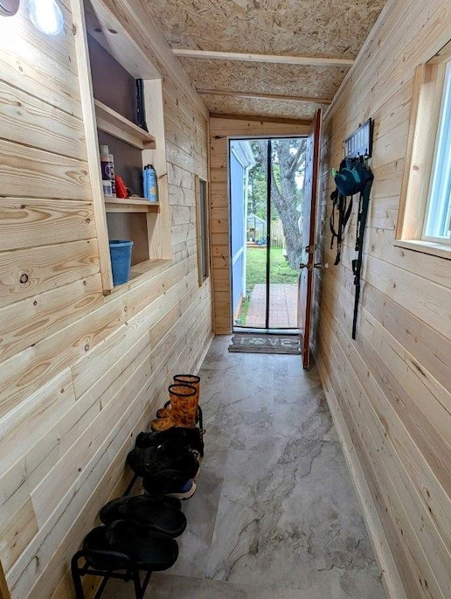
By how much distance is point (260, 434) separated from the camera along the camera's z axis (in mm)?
2120

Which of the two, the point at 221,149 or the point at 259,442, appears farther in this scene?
the point at 221,149

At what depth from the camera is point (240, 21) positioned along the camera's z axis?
1.52m

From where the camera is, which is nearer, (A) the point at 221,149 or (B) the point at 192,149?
(B) the point at 192,149

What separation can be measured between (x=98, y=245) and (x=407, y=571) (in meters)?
1.72

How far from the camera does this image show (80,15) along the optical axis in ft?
3.39

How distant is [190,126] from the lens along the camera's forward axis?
253 centimetres

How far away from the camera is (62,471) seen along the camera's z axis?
1056 mm

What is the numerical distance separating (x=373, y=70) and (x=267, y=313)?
2923 millimetres

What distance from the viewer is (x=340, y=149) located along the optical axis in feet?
7.47

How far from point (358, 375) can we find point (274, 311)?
3173 millimetres

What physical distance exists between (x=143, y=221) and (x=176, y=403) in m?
1.20

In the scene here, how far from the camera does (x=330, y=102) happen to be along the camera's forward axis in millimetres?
2499

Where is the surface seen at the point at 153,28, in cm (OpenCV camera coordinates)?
(-39, -149, 159)

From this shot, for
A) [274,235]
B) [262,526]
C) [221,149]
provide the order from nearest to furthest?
[262,526] < [221,149] < [274,235]

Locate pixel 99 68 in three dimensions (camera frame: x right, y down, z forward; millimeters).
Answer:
(-635, -1169, 1487)

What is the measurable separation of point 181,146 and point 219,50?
0.66 metres

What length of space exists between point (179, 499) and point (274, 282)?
214 inches

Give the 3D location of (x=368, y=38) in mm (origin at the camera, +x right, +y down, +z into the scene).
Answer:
(786, -1429, 1546)

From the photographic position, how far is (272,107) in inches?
112

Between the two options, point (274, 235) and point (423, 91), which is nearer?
point (423, 91)

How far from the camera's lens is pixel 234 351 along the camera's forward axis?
341 cm

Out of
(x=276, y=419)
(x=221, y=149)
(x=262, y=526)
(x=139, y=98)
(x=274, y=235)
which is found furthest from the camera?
(x=274, y=235)
